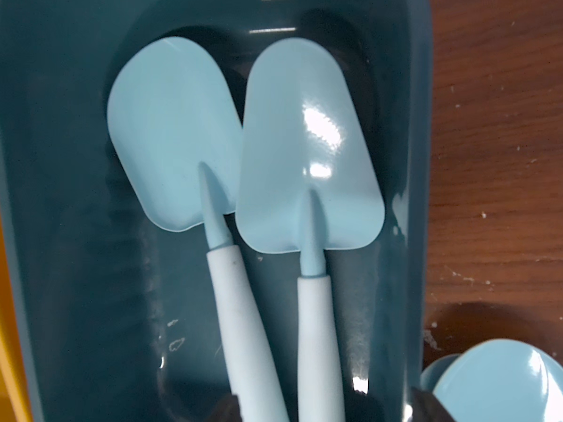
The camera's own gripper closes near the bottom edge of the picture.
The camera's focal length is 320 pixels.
camera depth of the teal box located at (10, 194) - 13.3 cm.
gripper lateral delta to the teal box located at (10, 194) - 12.9 cm to the left.
